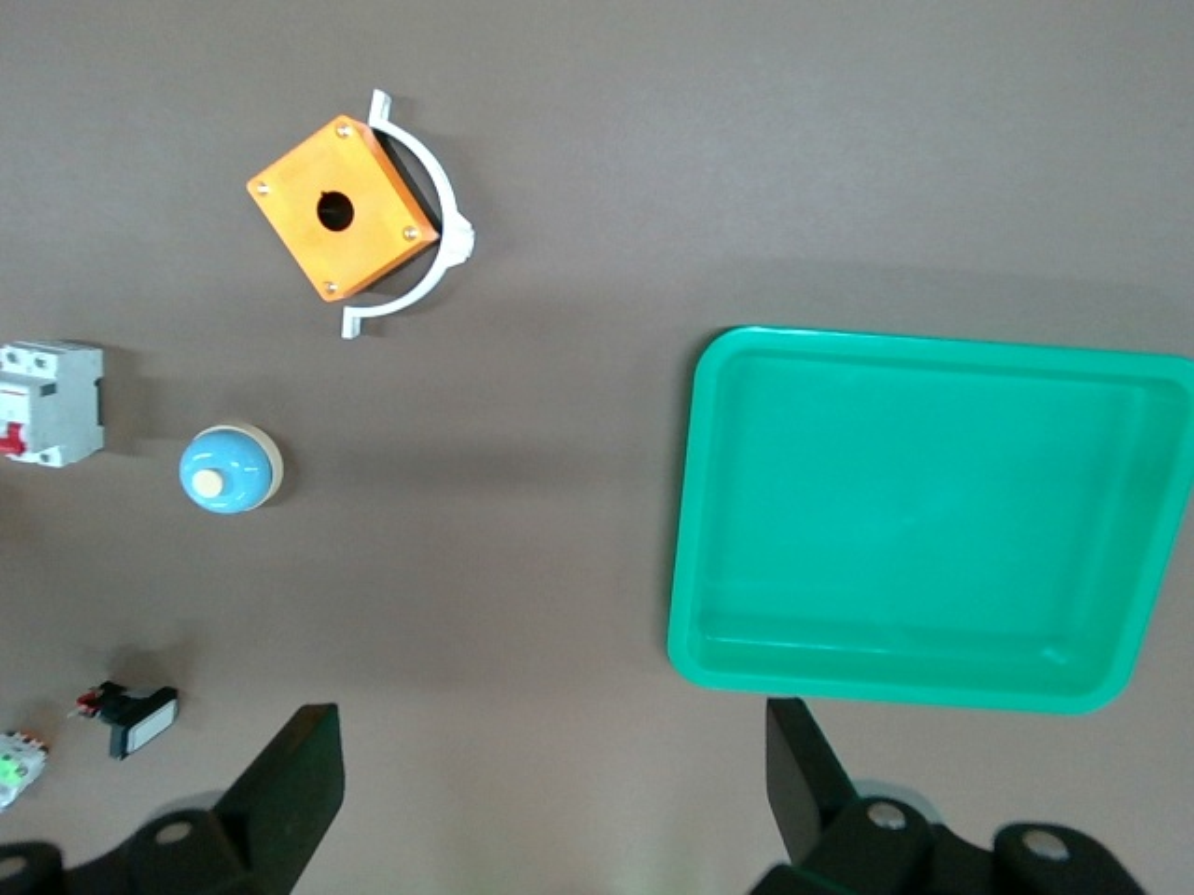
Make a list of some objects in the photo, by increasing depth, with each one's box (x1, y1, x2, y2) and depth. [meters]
orange square box: [246, 116, 438, 302], 0.413 m
white curved plastic bracket: [341, 90, 476, 339], 0.456 m
white circuit breaker: [0, 341, 104, 468], 0.457 m
blue round button: [179, 427, 282, 515], 0.482 m
green plastic tray: [668, 328, 1194, 712], 0.515 m

